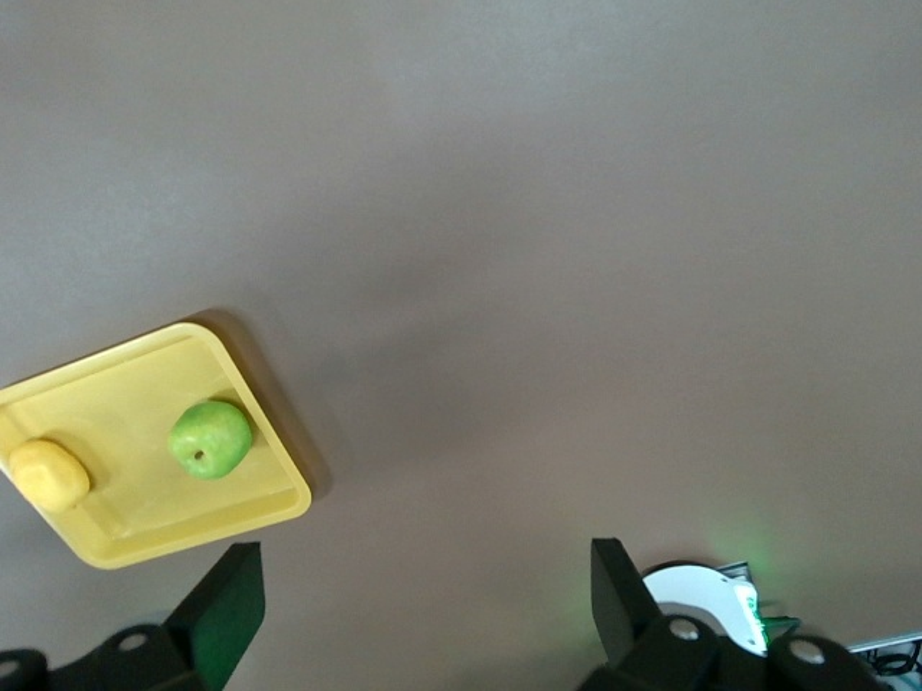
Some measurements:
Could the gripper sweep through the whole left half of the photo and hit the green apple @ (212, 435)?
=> yes
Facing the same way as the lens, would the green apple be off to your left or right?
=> left
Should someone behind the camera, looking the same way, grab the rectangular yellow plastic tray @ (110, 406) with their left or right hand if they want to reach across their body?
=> right
